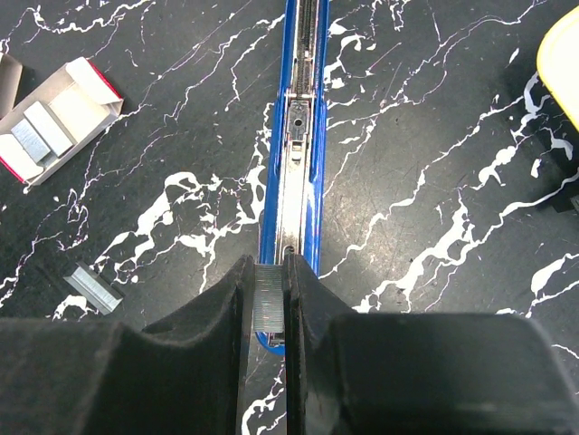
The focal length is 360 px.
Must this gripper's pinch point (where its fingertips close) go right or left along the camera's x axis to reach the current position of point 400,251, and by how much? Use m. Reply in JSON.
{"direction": "right", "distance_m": 0.074}

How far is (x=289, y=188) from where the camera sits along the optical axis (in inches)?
7.54

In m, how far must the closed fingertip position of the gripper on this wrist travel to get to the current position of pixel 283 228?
0.043

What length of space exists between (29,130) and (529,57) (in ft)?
1.012

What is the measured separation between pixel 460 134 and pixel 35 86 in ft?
0.882

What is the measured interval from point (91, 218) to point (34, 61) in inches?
4.28

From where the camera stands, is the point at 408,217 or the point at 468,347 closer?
the point at 468,347

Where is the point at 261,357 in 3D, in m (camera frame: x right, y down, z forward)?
(-0.018, 0.083, 0.217)

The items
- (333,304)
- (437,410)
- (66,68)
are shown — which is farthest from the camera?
(66,68)

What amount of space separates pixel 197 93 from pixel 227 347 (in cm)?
19.3

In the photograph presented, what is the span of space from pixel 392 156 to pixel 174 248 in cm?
14.5

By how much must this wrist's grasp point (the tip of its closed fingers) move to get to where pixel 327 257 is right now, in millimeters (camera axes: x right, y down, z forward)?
(30, 6, 67)

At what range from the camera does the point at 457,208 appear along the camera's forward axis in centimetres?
21.3

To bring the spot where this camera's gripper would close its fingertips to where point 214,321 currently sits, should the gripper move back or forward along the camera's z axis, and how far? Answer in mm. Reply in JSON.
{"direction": "back", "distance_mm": 73}

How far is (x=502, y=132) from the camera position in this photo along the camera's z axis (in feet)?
0.698

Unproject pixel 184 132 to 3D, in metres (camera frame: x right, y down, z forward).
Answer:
(-0.066, -0.055, 0.222)

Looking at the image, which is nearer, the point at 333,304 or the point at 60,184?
the point at 333,304

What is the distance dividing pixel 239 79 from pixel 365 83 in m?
0.078

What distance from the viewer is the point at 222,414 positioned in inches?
2.75

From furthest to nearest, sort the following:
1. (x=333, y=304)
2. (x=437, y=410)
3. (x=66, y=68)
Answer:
(x=66, y=68) > (x=333, y=304) > (x=437, y=410)

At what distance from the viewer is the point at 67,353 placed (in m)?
0.031

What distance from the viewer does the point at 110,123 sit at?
0.733ft

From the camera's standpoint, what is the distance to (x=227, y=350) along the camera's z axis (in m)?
0.064

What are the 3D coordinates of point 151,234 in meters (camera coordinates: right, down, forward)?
(-0.086, 0.008, 0.221)

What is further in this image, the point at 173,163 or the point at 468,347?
the point at 173,163

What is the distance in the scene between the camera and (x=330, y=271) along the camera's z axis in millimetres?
216

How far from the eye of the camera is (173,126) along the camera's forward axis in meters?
0.222
